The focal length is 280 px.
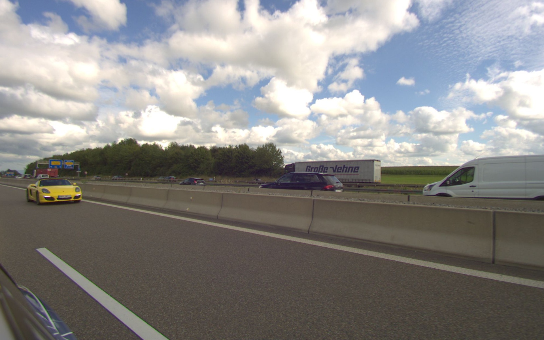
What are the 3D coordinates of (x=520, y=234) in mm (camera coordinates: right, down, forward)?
(3954, 993, 4429)

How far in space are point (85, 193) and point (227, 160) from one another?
55268 millimetres

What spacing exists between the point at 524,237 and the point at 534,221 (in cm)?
28

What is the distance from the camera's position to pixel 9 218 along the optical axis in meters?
9.59

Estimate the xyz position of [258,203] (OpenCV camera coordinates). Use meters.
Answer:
(-0.26, 0.97, 8.14)

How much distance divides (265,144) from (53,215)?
56202 mm

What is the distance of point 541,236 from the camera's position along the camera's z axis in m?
4.27

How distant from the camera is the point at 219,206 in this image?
927cm

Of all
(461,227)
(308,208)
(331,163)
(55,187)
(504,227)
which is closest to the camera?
(504,227)

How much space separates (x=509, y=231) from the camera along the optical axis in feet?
14.9

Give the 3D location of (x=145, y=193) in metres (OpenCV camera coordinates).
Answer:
(-5.55, 1.08, 12.83)

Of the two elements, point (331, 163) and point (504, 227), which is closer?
point (504, 227)

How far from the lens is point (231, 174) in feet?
235

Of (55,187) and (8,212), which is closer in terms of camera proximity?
(8,212)

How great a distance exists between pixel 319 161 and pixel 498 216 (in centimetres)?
4091

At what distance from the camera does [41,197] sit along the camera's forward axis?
1550 centimetres

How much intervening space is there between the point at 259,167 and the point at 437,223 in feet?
199

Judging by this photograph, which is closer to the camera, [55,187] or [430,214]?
[430,214]

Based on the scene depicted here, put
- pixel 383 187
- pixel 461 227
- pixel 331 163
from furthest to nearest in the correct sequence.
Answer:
pixel 331 163 → pixel 383 187 → pixel 461 227

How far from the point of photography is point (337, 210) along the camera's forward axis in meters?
6.49

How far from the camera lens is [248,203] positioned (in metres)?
8.38

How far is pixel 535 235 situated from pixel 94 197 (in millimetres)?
18939

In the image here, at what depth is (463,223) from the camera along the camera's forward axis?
4908mm
